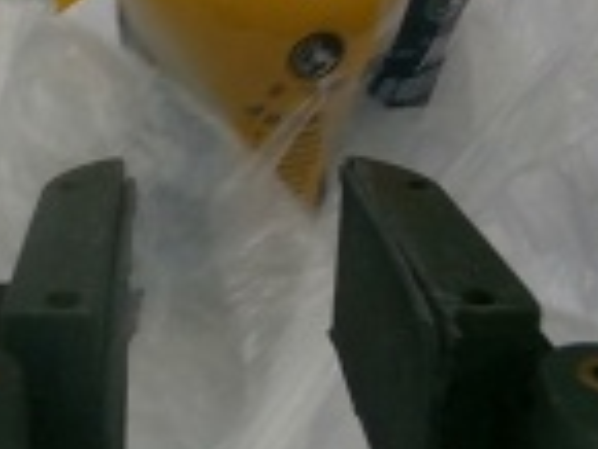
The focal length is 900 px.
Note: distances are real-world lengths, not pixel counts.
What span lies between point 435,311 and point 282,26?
9.5 centimetres

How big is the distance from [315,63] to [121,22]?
42 millimetres

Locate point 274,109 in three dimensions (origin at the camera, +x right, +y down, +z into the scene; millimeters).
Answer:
(-5, -23, 177)

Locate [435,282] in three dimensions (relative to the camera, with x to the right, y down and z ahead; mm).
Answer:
(12, 5, 84)

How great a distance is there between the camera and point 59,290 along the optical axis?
76 millimetres

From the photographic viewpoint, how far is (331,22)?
167 mm

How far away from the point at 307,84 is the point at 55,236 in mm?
95

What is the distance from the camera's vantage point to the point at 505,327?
80 millimetres

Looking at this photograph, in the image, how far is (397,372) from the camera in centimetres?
8.8

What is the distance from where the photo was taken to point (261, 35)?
0.540ft

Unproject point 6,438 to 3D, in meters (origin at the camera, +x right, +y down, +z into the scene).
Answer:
(-0.020, 0.015, 0.060)

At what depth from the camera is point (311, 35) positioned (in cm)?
16.6

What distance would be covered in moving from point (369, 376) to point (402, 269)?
1.5 centimetres

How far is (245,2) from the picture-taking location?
6.38 inches

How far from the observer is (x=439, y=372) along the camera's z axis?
0.261 feet

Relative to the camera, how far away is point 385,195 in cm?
10.4
